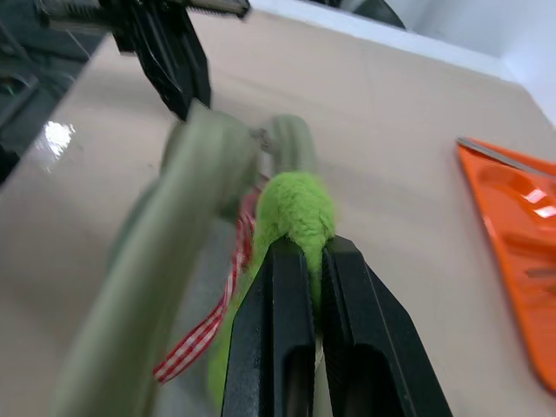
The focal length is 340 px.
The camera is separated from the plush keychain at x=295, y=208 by 9 centimeters.
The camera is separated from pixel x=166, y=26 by 19 centimeters.
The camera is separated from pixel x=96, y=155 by 34 centimeters.
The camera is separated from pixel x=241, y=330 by 6 centimeters.
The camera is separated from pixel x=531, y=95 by 70 centimeters.
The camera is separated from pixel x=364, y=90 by 53 centimeters.
